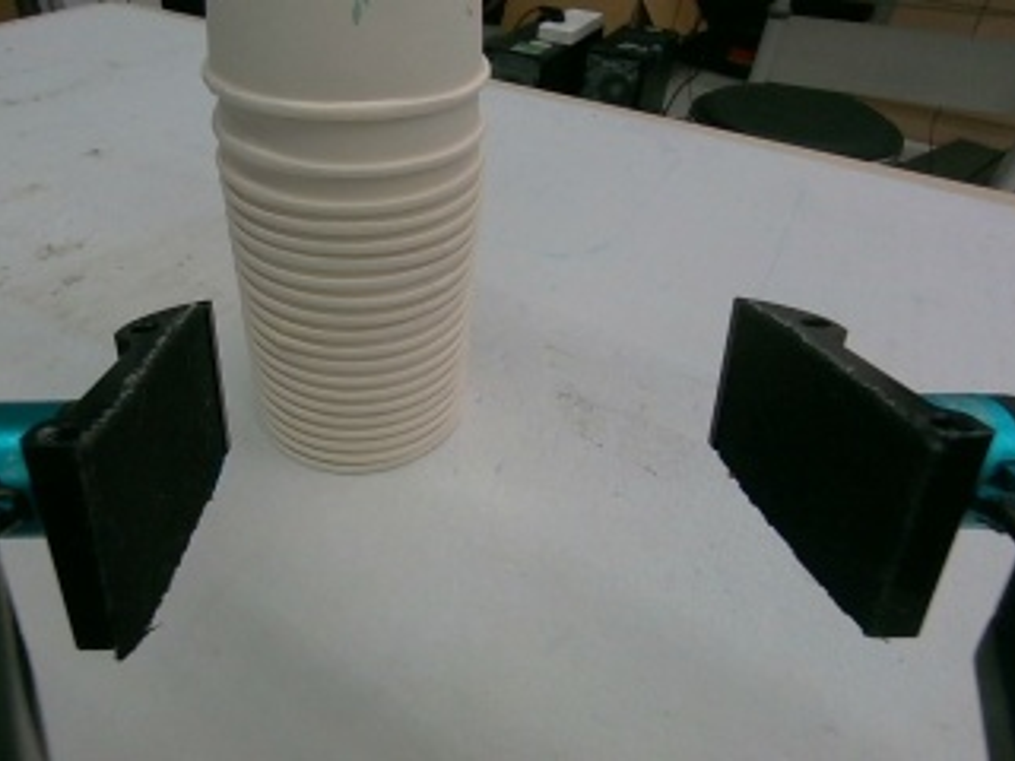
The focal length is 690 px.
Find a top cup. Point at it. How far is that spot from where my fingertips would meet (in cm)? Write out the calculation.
Where the fingertips would meet: pixel (469, 419), depth ~ 11.2 cm
Top cup: pixel (344, 58), depth ~ 14.4 cm
Forward = object depth - fingertip depth = 14.4 - 11.2 = 3.2 cm
Right of the fingertips ~ -2.4 cm
Down from the fingertips ~ -7.4 cm
Distance = sqrt(forward**2 + right**2 + down**2) = sqrt(3.2**2 + (-2.4)**2 + (-7.4)**2) = 8.4 cm
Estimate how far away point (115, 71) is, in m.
0.52
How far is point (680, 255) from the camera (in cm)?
32.9
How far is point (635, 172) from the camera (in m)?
0.40
